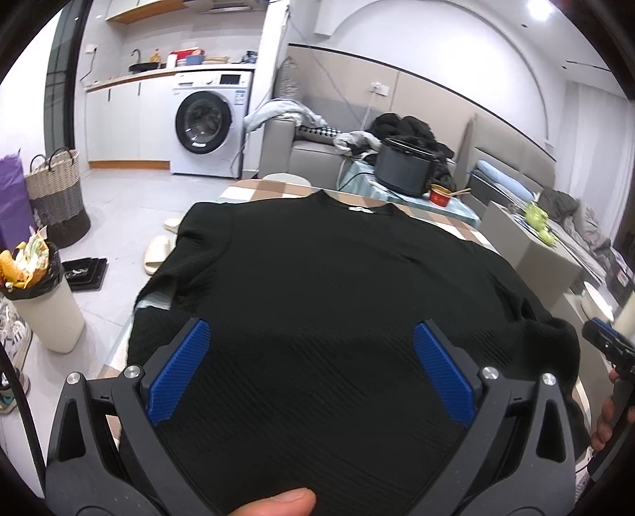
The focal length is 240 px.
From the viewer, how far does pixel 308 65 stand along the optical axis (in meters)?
2.147

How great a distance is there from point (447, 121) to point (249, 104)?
7.917ft

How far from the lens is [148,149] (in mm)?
2046

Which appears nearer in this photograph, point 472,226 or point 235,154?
point 472,226

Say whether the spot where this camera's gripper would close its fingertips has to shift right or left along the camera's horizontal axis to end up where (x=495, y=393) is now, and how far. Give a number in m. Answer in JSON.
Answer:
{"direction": "right", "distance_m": 0.062}

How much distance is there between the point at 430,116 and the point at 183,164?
9.488 feet

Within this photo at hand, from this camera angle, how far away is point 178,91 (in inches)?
66.00

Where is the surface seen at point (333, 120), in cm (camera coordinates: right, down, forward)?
(24.3, -138.2, 234.4)

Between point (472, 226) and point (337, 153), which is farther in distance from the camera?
point (337, 153)

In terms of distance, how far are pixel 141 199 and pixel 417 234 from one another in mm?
1963

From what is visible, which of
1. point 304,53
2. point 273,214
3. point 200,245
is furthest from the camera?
point 304,53

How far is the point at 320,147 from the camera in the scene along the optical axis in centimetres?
180.0

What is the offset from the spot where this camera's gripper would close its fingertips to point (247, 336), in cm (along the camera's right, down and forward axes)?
(-6.2, 5.1, 9.8)

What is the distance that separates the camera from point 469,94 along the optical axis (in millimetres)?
2218

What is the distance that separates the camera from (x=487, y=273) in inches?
16.72

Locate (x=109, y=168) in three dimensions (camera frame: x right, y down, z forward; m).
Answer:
(-2.459, -1.009, 2.116)

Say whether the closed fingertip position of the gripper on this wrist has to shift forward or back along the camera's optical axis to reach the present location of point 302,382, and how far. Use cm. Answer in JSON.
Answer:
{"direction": "forward", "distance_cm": 7.1}

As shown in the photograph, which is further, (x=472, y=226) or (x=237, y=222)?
(x=472, y=226)

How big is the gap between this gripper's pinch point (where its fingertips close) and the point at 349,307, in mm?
174

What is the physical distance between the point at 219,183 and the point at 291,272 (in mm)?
1983

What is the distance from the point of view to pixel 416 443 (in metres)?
0.157

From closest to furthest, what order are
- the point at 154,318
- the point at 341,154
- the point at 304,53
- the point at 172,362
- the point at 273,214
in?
the point at 172,362 → the point at 154,318 → the point at 273,214 → the point at 341,154 → the point at 304,53

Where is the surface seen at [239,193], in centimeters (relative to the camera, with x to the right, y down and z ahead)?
(-17.2, -13.9, 56.8)

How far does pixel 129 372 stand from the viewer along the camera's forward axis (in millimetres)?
65

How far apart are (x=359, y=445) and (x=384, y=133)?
2.466m

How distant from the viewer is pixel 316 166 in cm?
176.6

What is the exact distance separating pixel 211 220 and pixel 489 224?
112.6cm
